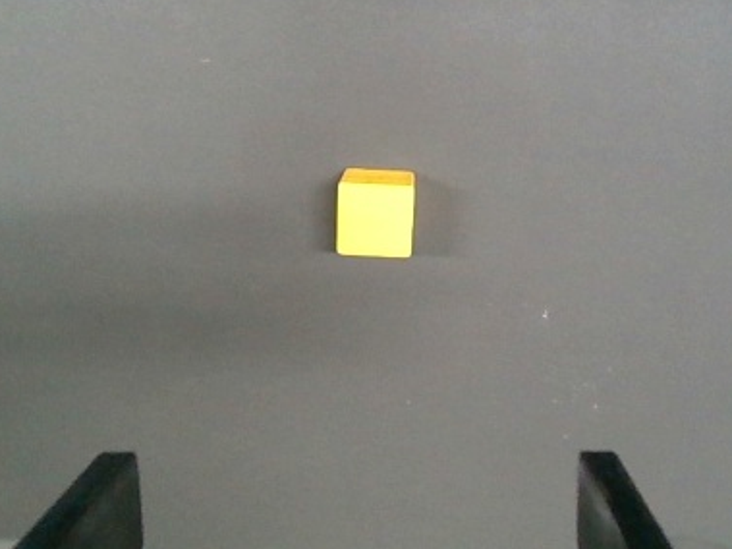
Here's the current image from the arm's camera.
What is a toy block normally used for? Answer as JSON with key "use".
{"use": "stacking and building"}

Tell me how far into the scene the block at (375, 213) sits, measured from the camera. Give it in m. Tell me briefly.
Depth: 0.496 m.

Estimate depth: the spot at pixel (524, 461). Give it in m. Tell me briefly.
Estimated at 0.610 m.

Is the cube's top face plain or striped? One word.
Plain

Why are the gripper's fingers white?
The gripper's fingers are black, not white.

